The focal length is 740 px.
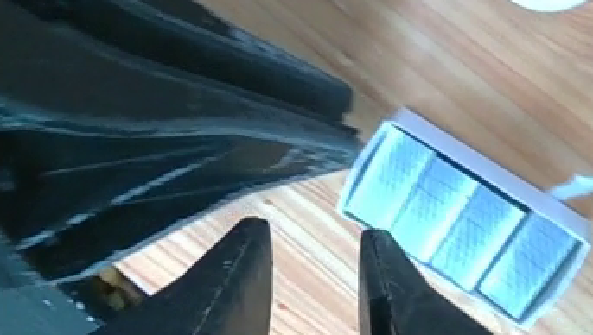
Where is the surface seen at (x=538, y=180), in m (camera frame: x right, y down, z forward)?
(0.060, 0.003, 0.180)

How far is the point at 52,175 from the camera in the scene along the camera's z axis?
15.4cm

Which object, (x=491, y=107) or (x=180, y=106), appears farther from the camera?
(x=491, y=107)

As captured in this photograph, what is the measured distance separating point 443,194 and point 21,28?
10.3cm

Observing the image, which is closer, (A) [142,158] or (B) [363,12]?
(A) [142,158]

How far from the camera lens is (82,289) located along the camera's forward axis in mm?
264

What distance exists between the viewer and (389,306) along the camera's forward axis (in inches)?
3.83

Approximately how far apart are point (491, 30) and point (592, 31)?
0.89 inches

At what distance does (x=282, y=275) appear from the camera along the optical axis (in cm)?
22.1

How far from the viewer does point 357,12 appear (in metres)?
0.185

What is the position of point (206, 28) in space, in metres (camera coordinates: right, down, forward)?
(-0.018, -0.029, 0.156)

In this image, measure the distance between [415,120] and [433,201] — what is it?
21mm

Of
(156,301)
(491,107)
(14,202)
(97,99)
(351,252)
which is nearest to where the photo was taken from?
(156,301)

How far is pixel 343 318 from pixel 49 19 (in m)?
0.123

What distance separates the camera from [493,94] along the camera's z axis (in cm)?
17.7

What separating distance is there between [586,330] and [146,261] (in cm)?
13.4

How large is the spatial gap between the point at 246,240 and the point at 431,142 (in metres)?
0.063

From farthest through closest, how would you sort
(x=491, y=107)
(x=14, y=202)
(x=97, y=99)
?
(x=491, y=107) > (x=14, y=202) > (x=97, y=99)

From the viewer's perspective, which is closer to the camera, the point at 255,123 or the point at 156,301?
the point at 156,301

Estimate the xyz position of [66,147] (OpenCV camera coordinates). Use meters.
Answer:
(-0.044, -0.004, 0.147)

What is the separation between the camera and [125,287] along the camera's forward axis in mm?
264

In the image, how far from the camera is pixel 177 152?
15.6cm

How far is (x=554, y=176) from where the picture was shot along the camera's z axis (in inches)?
7.02
